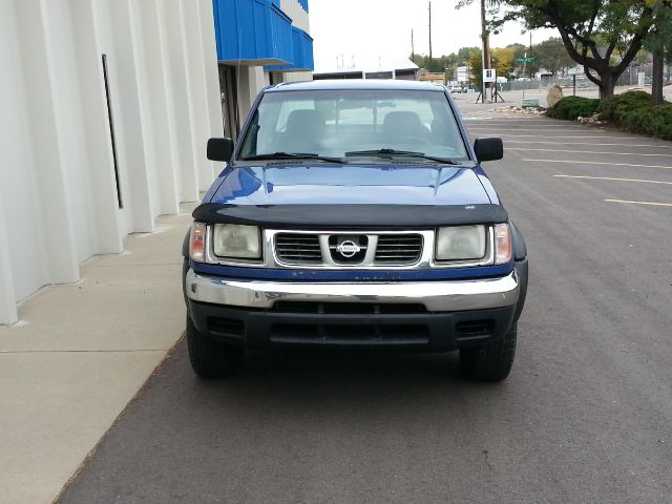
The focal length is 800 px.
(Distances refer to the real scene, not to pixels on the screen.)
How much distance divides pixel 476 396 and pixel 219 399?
156 cm

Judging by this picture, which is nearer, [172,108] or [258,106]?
[258,106]

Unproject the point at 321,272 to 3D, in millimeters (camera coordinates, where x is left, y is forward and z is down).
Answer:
(75, 4215, 108)

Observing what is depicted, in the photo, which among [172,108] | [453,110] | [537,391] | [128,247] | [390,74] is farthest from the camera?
[390,74]

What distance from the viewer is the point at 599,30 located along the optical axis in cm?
3194

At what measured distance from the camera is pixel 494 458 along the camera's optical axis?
13.2 feet

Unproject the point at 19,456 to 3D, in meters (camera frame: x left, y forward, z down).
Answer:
(1.64, 4.13, 1.06)

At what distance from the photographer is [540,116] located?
40312 mm

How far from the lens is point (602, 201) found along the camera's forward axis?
42.2 ft

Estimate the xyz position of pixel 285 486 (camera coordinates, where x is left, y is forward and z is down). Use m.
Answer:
(0.24, 3.76, 1.11)

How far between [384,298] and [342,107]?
2151 millimetres

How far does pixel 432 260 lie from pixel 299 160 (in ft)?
4.89

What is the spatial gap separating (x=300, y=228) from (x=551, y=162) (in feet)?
54.0

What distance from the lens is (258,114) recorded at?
5969 mm

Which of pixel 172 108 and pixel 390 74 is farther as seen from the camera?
pixel 390 74

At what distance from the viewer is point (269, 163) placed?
211 inches

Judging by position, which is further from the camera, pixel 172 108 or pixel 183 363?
pixel 172 108

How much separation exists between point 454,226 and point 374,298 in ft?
1.96

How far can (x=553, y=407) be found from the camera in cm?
466

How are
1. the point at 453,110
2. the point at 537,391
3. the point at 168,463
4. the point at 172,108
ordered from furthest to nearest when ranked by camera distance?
the point at 172,108 → the point at 453,110 → the point at 537,391 → the point at 168,463

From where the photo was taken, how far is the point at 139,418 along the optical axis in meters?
4.60

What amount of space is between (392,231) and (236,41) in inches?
559

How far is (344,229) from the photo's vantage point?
4.23 meters
